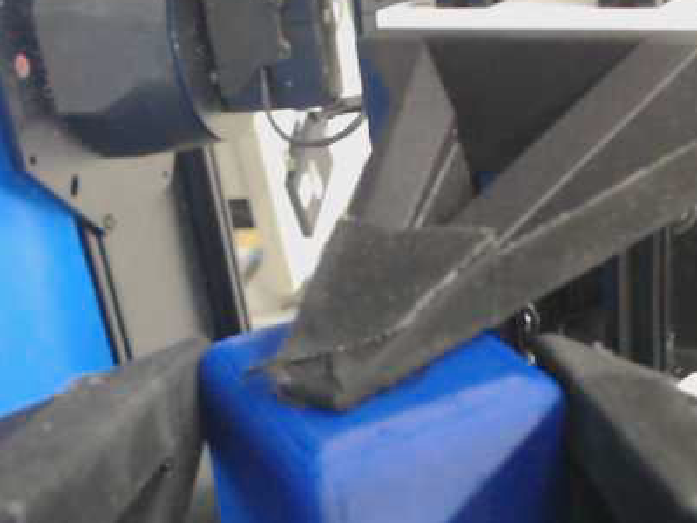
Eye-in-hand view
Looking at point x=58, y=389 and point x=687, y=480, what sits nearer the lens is point x=687, y=480.
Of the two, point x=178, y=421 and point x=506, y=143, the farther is point x=506, y=143.
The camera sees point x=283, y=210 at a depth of one hundred five centimetres.
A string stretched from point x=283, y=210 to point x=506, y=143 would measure eighty-seven centimetres.
